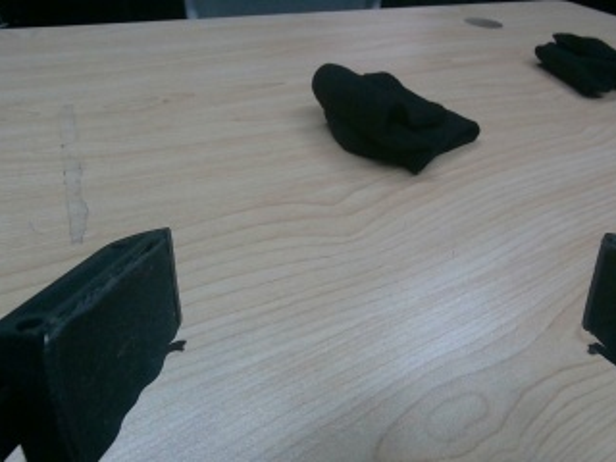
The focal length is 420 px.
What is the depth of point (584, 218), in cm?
22.9
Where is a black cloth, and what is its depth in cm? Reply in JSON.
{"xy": [391, 128], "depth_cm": 24.3}
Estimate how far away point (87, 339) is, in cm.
6.0
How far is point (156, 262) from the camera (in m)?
0.079
